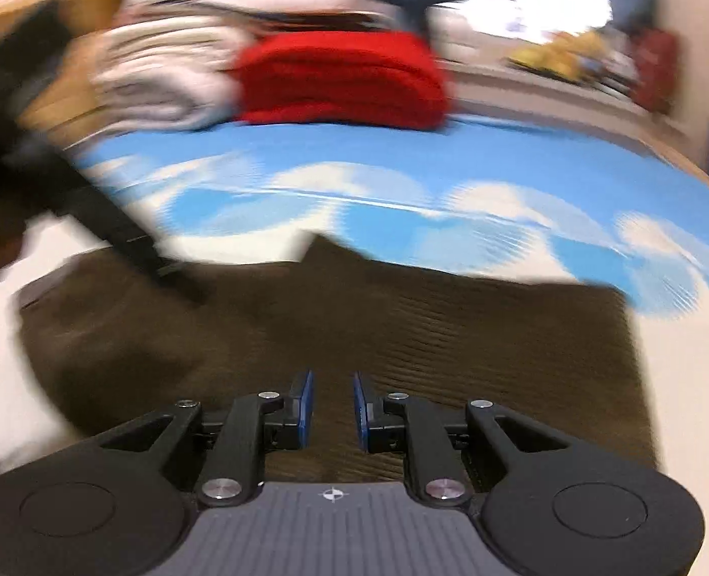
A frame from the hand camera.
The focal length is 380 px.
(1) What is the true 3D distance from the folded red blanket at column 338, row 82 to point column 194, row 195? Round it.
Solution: Somewhere around 19 inches.
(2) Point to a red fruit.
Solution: This image doesn't seem to have a red fruit in it.
